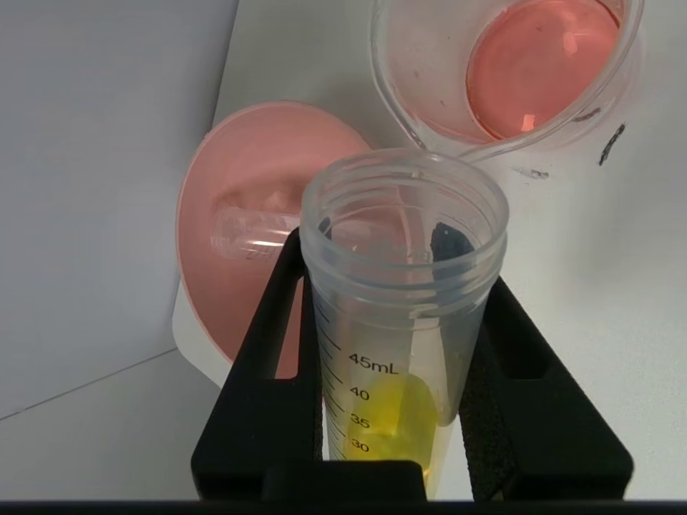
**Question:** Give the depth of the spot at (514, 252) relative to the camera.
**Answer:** ~0.249 m.

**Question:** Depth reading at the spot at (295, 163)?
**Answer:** ~0.277 m.

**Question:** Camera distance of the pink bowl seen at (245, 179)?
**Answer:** ~0.279 m.

